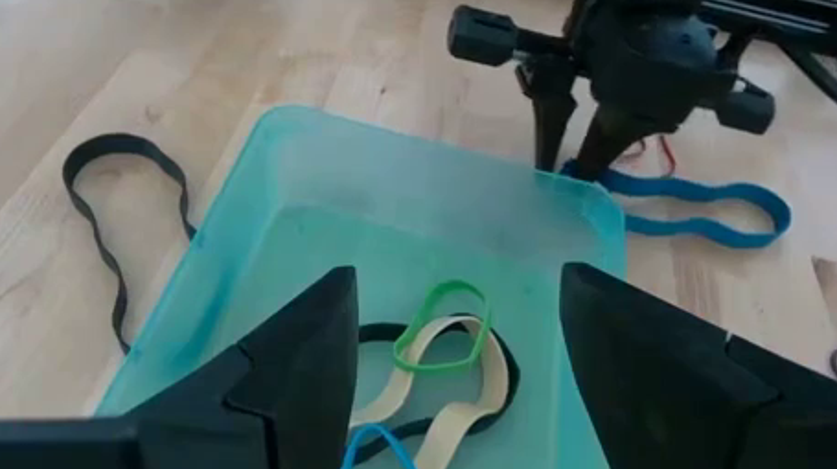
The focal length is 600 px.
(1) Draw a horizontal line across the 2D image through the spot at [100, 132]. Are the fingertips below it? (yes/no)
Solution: yes
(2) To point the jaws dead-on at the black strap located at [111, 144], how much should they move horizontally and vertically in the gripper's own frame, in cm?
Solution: 18.0 left, 4.3 down
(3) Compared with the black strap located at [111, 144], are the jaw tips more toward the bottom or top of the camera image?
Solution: bottom
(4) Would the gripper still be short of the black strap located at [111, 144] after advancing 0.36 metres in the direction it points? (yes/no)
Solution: no
